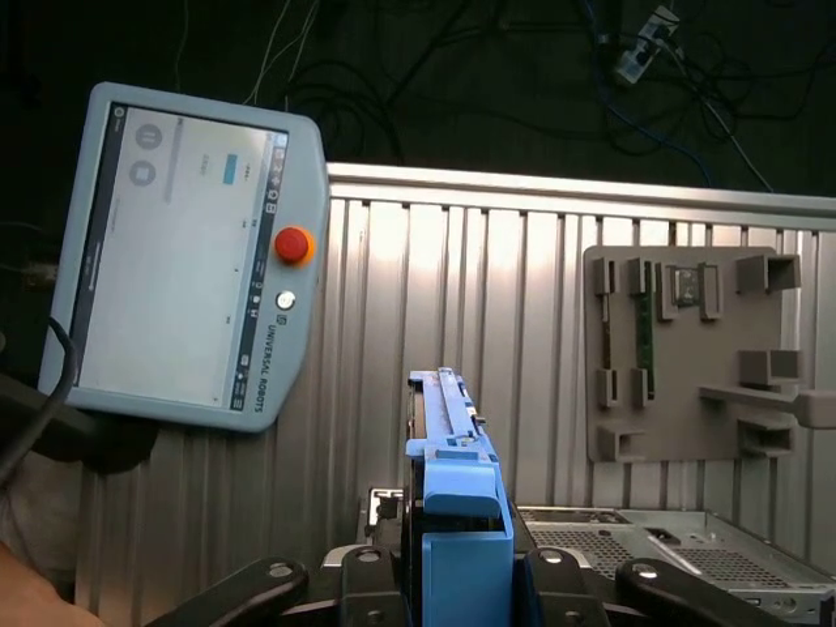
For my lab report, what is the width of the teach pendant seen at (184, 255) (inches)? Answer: Close to 8.9 inches.
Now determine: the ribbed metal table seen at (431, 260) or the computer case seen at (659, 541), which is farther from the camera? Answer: Probably the ribbed metal table.
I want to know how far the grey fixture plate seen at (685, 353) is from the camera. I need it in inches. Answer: Its depth is about 20.5 inches.
